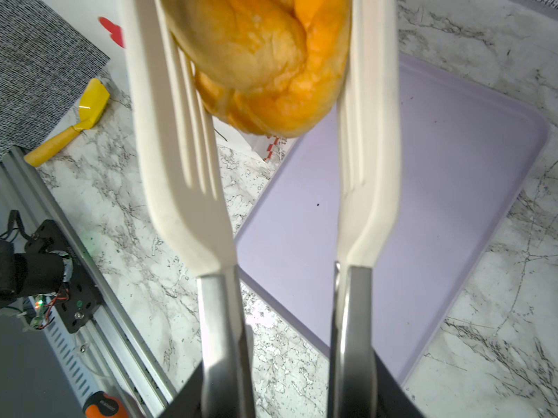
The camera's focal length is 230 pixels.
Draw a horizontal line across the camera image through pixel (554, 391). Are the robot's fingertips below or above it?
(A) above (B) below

(A) above

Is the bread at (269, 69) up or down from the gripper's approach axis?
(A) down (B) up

(B) up

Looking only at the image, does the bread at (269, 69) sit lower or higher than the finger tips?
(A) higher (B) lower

(A) higher

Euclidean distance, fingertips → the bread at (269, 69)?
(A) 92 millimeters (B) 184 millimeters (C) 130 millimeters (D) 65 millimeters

(A) 92 millimeters

